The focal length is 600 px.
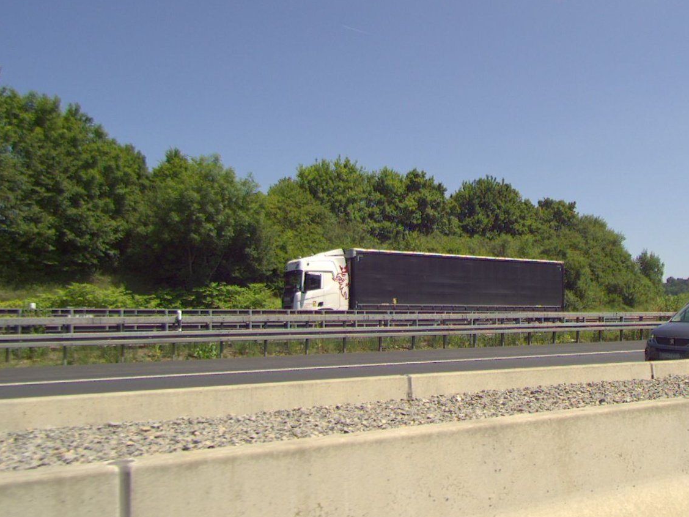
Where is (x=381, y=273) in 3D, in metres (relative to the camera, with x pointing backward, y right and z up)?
(-29.75, 1.87, -0.71)

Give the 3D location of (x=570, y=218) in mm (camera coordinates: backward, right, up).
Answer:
(-63117, 24431, 4262)

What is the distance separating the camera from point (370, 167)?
2201 inches

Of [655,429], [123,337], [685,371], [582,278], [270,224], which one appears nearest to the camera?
[655,429]

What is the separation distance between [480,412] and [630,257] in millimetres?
63687

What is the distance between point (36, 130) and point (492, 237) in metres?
34.9

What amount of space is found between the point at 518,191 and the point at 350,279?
117 ft

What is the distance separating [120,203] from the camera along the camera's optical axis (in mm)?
40839

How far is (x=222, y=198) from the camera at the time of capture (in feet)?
125

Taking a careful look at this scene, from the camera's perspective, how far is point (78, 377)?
1227cm

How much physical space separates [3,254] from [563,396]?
8381 millimetres

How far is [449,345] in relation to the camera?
19631 mm

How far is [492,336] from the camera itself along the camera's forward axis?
81.1 ft

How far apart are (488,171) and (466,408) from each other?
56.2m

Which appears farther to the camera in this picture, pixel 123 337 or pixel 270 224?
pixel 270 224

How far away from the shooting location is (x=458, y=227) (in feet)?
183

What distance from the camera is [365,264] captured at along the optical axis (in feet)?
96.7

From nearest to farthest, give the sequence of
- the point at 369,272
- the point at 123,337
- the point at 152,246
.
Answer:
the point at 123,337, the point at 369,272, the point at 152,246

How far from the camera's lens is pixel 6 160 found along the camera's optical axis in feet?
31.8

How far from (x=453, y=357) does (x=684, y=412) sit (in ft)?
39.9

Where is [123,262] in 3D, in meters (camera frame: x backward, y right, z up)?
(-40.60, -14.04, -0.26)

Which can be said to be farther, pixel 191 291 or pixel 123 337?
pixel 191 291

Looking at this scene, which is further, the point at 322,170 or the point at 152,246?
the point at 322,170
